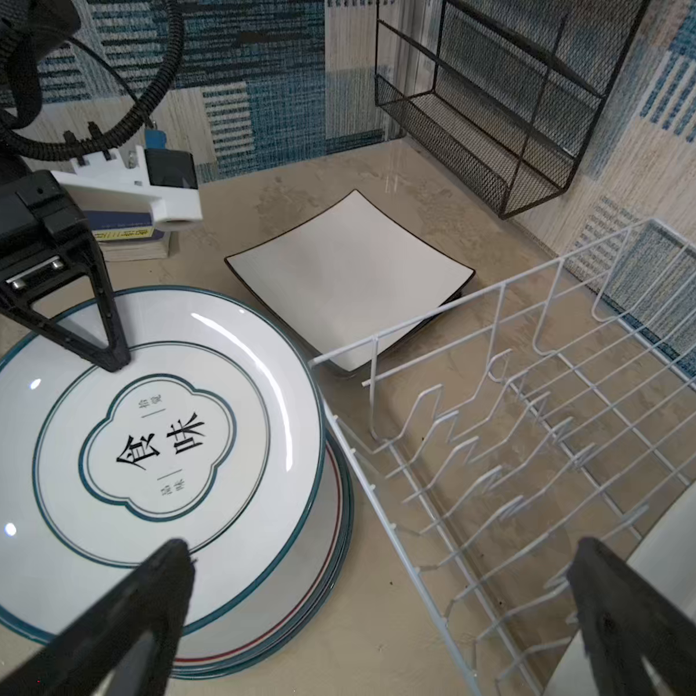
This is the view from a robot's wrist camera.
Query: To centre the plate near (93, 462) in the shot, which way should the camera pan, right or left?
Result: left
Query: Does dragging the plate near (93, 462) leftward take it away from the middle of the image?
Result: yes
